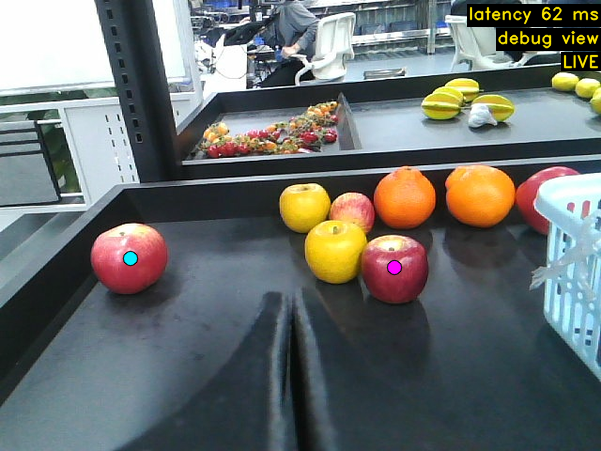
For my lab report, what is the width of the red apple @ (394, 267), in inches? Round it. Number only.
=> 3
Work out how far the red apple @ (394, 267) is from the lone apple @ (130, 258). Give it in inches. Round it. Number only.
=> 13
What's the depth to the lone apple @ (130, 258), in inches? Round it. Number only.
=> 23
